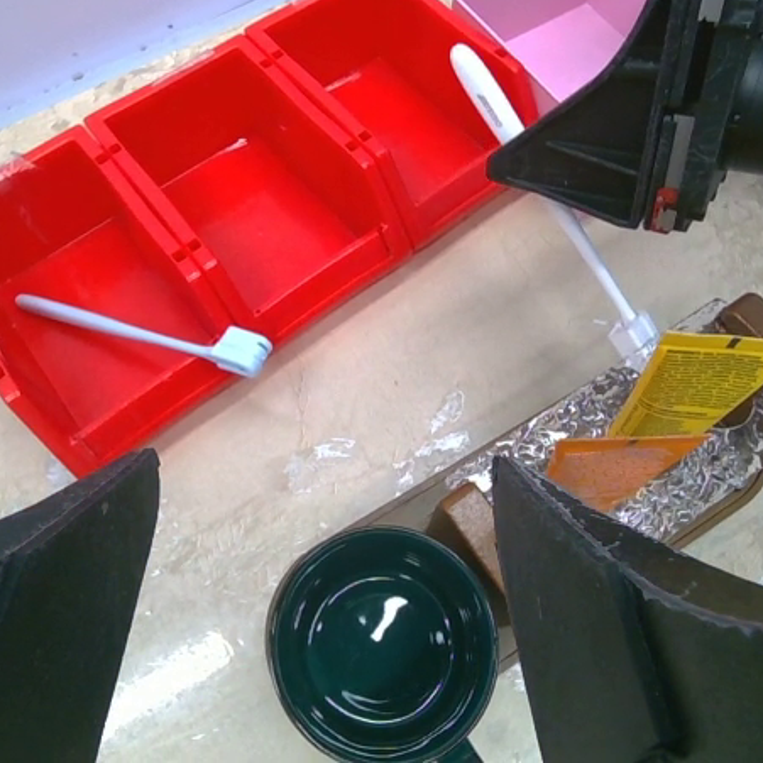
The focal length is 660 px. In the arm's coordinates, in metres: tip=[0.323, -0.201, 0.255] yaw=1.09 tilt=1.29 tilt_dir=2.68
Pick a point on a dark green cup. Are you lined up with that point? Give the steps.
Dark green cup: pixel (379, 626)
Spot straight below the gripper: (354, 575)
Offset right in the picture ≈ 0.011 m
Offset up in the picture ≈ -0.020 m
Picture right, in the arm's axes = (cos(yaw), sin(yaw)) = (cos(1.09), sin(1.09)) = (0.462, 0.887)
Picture up, in the arm's axes = (-sin(yaw), cos(yaw)) = (-0.887, 0.462)
Move = offset right × picture right + offset up × picture up = 0.011 × (0.462, 0.887) + (-0.020) × (-0.887, 0.462) = (0.023, 0.001) m
Target = tip + move = (0.323, -0.201) + (0.023, 0.001) = (0.346, -0.200) m
Length of the move = √(0.023² + 0.001²) = 0.023 m
Lined up (within 0.02 m)? 0.023 ≥ 0.02, so no
